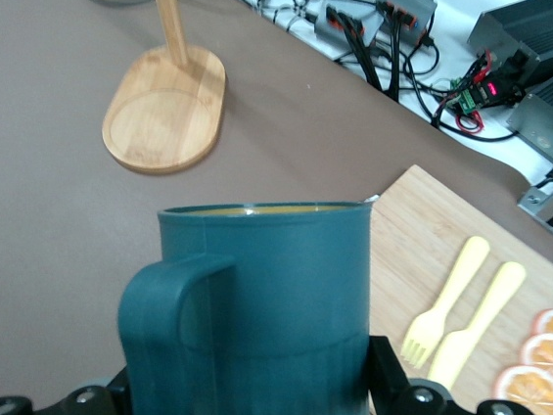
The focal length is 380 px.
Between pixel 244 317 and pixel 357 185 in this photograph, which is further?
pixel 357 185

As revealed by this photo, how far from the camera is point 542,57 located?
0.501m

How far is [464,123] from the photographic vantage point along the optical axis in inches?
20.09

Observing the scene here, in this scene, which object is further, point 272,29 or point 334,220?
point 272,29

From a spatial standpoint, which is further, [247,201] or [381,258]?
[247,201]

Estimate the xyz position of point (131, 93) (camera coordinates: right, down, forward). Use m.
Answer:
(-0.185, -0.146, 0.496)

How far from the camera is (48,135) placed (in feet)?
1.539

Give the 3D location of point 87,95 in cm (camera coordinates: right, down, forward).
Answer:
(-24.5, -14.6, 50.7)

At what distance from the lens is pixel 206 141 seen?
458 millimetres

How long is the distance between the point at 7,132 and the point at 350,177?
415 millimetres

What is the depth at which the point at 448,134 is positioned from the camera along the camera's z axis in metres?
0.500

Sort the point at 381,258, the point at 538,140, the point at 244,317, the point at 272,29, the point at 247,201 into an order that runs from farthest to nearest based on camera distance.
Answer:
1. the point at 272,29
2. the point at 538,140
3. the point at 247,201
4. the point at 381,258
5. the point at 244,317

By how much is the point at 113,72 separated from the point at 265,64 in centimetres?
21.0

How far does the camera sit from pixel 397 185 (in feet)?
1.385

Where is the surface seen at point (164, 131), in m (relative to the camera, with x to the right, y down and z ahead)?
(-0.134, -0.091, 0.464)

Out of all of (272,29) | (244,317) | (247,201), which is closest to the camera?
(244,317)

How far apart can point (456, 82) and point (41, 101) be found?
1.836 ft

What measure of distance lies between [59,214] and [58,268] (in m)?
0.064

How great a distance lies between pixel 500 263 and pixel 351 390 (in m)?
0.326

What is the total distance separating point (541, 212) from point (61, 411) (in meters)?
0.468

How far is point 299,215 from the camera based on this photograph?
0.329ft

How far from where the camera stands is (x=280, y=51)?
1.853ft

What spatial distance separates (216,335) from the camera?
10.1cm
